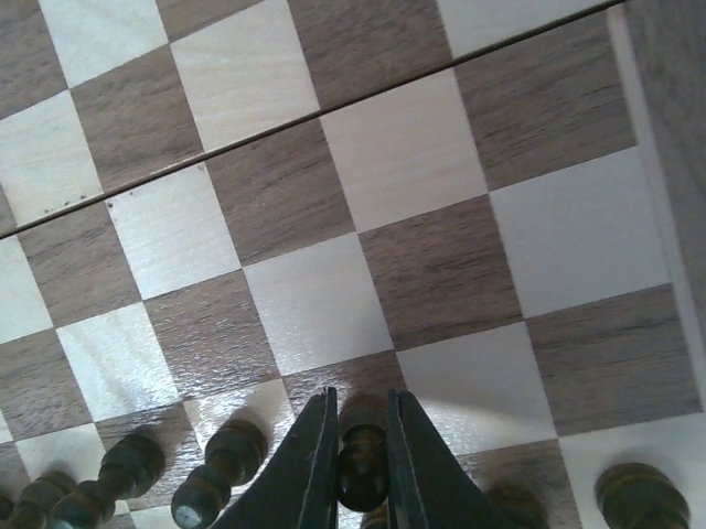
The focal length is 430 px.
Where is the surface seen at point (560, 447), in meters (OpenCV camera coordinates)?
(0.050, 0.043, 0.100)

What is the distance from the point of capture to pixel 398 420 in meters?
0.07

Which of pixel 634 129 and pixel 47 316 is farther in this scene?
pixel 47 316

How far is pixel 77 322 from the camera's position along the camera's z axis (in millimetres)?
120

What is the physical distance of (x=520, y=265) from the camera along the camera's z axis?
0.10 metres

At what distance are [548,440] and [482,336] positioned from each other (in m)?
0.03

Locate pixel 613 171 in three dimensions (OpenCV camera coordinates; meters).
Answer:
(0.055, -0.020, 0.089)

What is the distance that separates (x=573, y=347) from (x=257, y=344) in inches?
2.96

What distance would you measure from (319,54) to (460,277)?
59 mm

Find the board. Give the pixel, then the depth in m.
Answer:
[403, 149], 0.096 m

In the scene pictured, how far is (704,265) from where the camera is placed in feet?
0.29

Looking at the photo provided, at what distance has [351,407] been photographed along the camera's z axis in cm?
10.9

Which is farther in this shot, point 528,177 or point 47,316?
point 47,316

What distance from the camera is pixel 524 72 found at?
8.9cm

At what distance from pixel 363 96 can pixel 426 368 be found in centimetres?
6.5

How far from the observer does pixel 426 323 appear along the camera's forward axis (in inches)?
4.00

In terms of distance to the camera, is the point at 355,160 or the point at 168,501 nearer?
the point at 355,160

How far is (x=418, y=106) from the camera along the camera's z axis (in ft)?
0.31
